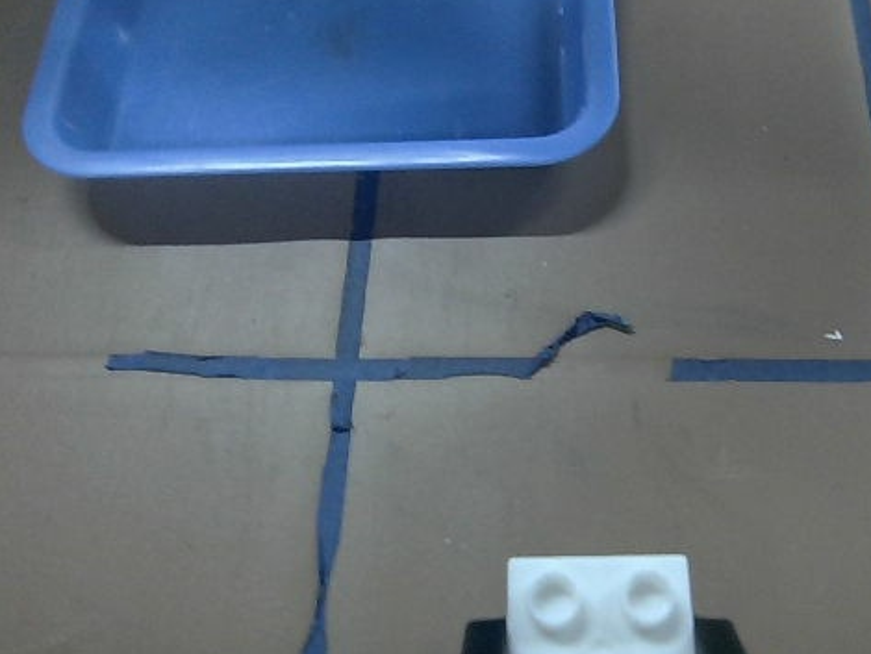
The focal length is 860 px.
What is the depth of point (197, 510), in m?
0.335
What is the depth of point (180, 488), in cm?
33.9
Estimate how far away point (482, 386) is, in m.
0.352
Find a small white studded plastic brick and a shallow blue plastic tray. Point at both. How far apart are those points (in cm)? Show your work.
Small white studded plastic brick: at (599, 627), depth ≈ 14.9 cm
Shallow blue plastic tray: at (217, 43), depth ≈ 43.6 cm
Difference in the image plane ≈ 26.9 cm
Depth difference = 43.6 - 14.9 = 28.7 cm
Distance = sqrt(difference in the image plane^2 + depth difference^2) = sqrt(26.9^2 + 28.7^2) = 39.3 cm
